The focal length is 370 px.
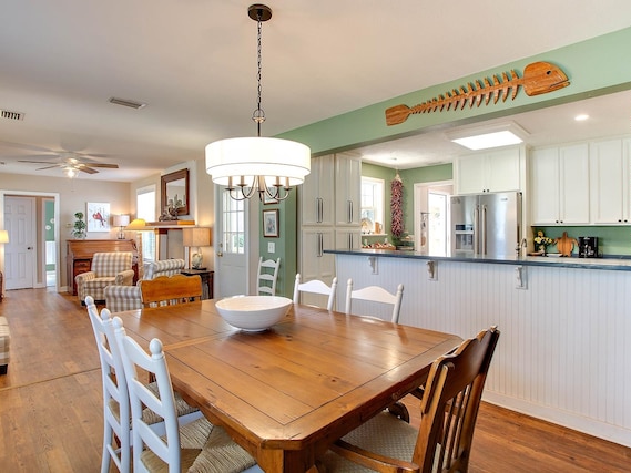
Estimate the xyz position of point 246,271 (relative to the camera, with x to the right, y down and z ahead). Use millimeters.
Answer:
(-952, 492, 5124)

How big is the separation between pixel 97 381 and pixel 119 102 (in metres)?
2.45

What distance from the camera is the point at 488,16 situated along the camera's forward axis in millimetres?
2005

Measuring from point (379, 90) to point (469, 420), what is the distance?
8.37ft

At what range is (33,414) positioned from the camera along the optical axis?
8.47ft

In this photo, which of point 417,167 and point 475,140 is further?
point 417,167

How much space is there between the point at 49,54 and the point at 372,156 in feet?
13.5

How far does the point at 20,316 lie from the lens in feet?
18.2

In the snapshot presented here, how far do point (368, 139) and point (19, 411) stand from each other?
3.47 m

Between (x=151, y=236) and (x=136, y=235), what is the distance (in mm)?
903

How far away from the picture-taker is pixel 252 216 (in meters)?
5.04

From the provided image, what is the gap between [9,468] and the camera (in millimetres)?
2011

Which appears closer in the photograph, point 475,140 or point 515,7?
point 515,7

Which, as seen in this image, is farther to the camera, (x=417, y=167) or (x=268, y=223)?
(x=417, y=167)

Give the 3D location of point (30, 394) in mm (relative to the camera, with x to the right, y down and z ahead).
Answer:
(-2218, 1235, 2894)

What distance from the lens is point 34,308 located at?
611 cm

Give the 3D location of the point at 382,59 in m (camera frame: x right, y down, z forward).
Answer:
(0.46, -1.22, 2.52)

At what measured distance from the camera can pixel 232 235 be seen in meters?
5.49

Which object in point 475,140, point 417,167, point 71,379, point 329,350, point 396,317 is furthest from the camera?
point 417,167

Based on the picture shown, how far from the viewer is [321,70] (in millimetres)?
2705

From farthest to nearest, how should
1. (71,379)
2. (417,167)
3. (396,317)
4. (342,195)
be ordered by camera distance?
(417,167)
(342,195)
(71,379)
(396,317)

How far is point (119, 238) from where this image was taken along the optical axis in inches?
343

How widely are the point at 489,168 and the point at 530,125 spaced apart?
111 centimetres
